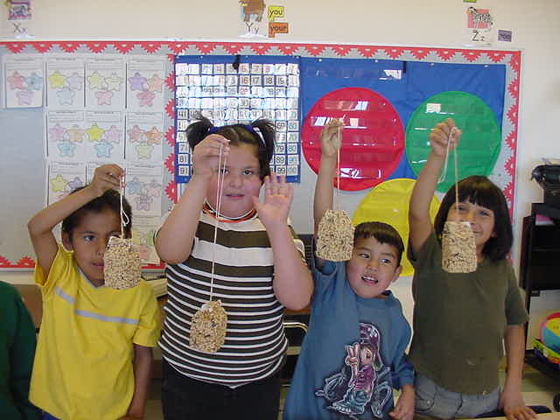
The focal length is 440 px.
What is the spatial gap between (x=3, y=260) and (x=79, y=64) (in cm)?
117

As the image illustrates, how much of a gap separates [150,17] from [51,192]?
109cm

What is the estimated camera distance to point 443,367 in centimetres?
123

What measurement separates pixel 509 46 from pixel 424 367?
2123mm

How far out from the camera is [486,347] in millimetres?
1238

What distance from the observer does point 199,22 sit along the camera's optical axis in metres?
2.37

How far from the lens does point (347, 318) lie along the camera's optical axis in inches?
44.7

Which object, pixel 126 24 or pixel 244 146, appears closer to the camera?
pixel 244 146

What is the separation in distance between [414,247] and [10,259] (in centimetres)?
223

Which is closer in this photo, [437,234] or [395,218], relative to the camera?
[437,234]

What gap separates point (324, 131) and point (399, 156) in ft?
4.98

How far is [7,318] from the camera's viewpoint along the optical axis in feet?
3.95

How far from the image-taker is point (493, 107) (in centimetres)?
256

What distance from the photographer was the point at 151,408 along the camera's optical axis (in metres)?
2.21

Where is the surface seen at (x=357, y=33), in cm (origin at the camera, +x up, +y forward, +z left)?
(99, 244, -43)

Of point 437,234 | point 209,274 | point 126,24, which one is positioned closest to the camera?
point 209,274

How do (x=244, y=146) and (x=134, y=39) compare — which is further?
(x=134, y=39)

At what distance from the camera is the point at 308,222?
8.29 ft

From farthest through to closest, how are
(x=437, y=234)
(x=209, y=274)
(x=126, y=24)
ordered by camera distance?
(x=126, y=24), (x=437, y=234), (x=209, y=274)

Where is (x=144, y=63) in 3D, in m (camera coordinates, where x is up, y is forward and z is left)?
(0.80, 2.37, 0.74)

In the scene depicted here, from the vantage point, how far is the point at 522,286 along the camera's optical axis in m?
2.62

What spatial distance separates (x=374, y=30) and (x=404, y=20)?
0.18 m

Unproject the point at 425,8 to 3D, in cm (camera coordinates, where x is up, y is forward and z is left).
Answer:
(114, 246, -82)
